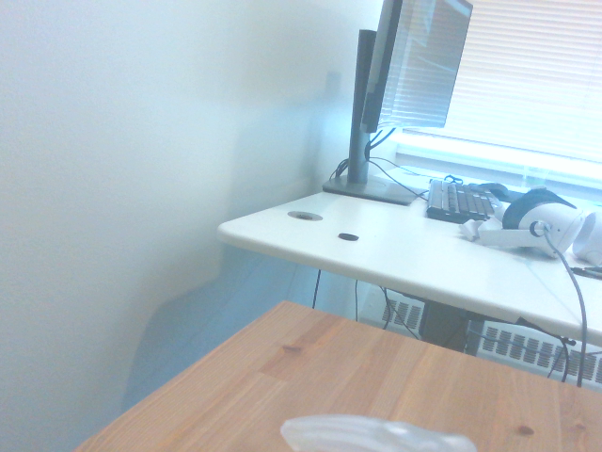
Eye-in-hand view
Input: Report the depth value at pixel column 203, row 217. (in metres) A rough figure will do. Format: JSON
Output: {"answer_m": 1.07}
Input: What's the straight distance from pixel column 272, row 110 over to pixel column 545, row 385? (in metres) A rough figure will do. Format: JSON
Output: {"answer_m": 0.76}
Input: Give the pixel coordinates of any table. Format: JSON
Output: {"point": [376, 376]}
